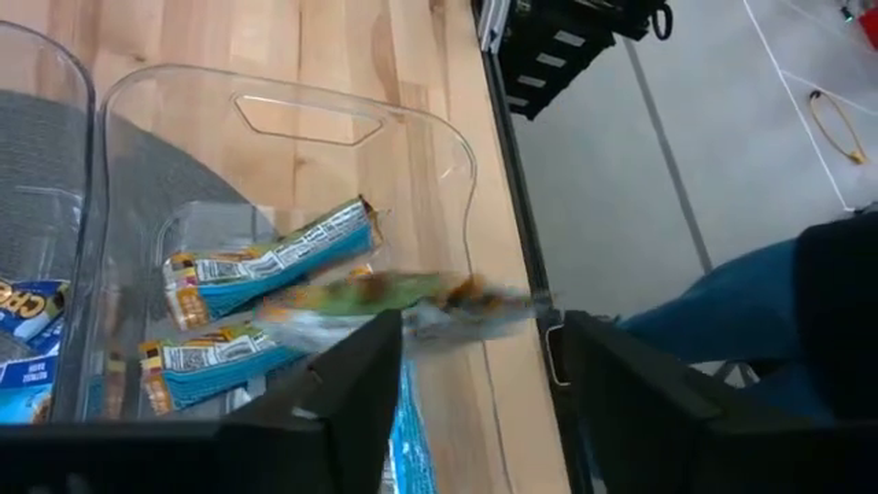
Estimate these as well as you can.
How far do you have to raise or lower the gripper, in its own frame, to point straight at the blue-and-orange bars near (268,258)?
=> 3.6 centimeters down
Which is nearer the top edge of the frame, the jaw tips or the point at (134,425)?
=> the jaw tips
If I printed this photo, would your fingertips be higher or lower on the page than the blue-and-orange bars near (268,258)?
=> lower
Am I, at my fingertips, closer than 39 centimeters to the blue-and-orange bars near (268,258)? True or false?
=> true
